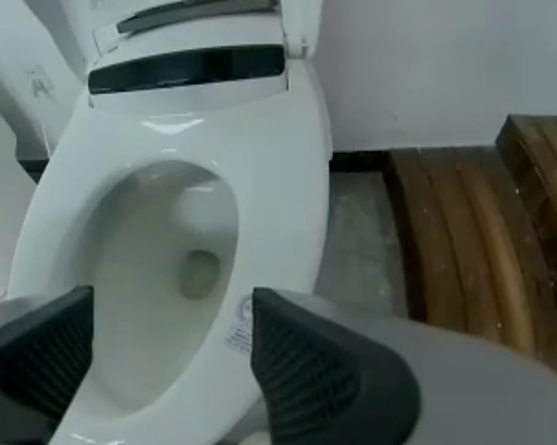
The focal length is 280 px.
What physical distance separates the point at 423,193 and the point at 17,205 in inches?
44.72

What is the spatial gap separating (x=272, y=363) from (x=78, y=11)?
509 mm

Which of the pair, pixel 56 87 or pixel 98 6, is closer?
pixel 98 6

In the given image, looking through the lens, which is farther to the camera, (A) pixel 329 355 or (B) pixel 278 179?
(B) pixel 278 179

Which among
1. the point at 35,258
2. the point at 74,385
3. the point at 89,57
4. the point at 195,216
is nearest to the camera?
the point at 74,385

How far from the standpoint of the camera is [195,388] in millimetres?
218

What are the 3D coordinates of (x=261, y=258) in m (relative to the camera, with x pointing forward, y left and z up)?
(0.277, 0.015, -0.034)

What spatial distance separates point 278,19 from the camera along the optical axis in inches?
13.66

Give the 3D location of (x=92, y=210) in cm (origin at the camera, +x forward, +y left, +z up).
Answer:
(31.7, 24.2, 0.6)

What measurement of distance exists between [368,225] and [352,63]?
0.403 meters

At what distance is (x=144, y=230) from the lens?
0.462 metres

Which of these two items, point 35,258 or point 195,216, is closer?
point 35,258

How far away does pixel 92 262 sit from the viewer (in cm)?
36.8

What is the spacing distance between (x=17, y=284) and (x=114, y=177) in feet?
0.635

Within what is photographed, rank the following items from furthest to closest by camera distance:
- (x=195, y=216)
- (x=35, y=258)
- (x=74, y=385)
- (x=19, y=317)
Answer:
(x=195, y=216) → (x=35, y=258) → (x=74, y=385) → (x=19, y=317)

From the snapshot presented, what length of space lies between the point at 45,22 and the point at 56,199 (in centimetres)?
28.6

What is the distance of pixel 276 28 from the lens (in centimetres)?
32.9

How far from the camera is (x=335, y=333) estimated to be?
0.260 ft

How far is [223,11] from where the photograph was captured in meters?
0.340

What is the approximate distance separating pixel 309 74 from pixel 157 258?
0.401 meters

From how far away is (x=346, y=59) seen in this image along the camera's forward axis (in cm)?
54.5

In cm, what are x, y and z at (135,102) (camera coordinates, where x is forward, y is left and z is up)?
(32.1, 19.0, 16.3)

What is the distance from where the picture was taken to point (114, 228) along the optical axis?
40.8 cm
